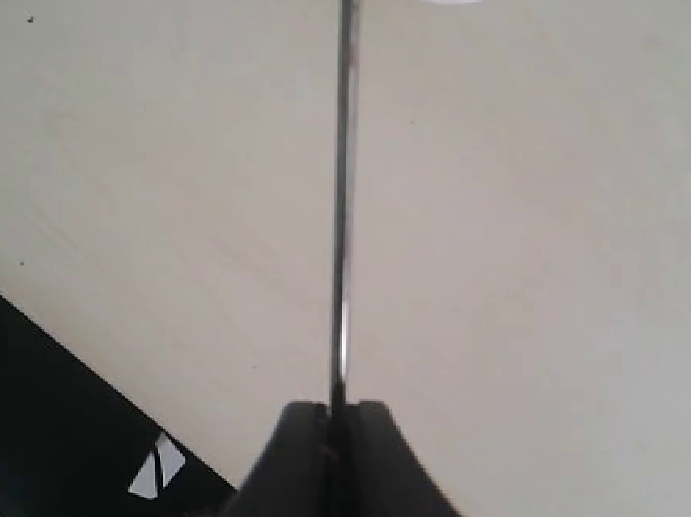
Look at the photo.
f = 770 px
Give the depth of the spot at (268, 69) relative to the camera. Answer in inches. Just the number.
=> 9.0
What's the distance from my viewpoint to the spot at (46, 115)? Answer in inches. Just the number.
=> 9.6
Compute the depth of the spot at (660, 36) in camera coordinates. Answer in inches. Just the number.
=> 8.3
